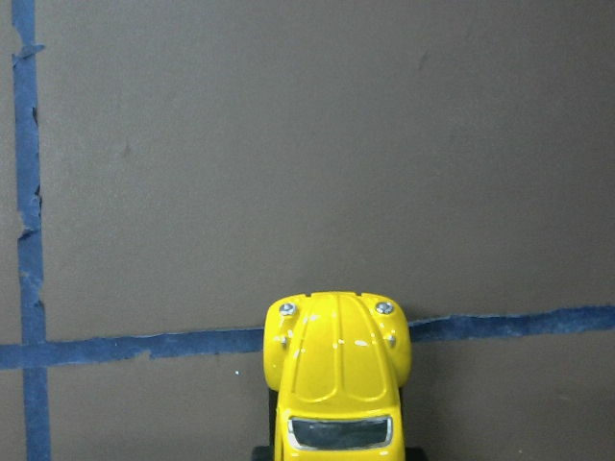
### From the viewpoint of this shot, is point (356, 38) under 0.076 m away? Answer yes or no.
no

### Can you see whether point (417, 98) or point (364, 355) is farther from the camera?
point (417, 98)

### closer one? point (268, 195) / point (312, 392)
point (312, 392)

